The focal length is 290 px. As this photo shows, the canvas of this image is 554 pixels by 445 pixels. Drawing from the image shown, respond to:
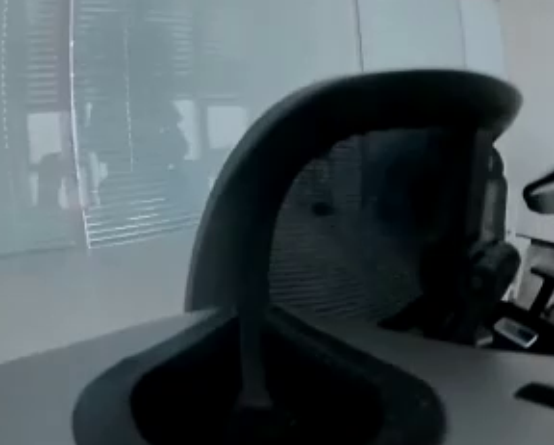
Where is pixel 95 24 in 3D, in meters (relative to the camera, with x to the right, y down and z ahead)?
(-0.478, -0.510, 0.563)

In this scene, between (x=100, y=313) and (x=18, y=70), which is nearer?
(x=18, y=70)

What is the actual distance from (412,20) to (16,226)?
6.126 ft

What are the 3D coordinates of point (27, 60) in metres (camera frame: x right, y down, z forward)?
(-0.624, -0.385, 0.502)

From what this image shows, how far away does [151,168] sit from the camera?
0.757 m

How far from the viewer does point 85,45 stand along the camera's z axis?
1.865 ft

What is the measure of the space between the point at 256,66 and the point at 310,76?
0.228 metres

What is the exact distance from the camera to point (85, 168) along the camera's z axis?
661mm

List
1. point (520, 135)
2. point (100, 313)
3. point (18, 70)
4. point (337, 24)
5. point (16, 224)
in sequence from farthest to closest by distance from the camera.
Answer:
point (520, 135), point (337, 24), point (100, 313), point (16, 224), point (18, 70)

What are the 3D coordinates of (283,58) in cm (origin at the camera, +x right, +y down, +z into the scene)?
(3.0, -55.6, 89.0)

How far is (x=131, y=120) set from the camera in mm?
693

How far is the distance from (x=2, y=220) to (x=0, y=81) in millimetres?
358

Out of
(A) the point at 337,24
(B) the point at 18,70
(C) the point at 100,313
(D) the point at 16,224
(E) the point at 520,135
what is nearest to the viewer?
(B) the point at 18,70

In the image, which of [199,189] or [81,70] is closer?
[81,70]

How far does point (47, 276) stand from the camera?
2.184ft

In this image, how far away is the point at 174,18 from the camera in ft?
2.192

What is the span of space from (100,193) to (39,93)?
1.021 feet

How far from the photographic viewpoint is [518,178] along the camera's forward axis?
242.7 centimetres

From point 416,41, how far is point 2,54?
172.4cm

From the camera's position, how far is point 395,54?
3.901 ft

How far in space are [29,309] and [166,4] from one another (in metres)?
0.961

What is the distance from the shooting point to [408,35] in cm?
122.0

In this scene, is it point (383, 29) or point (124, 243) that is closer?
point (124, 243)
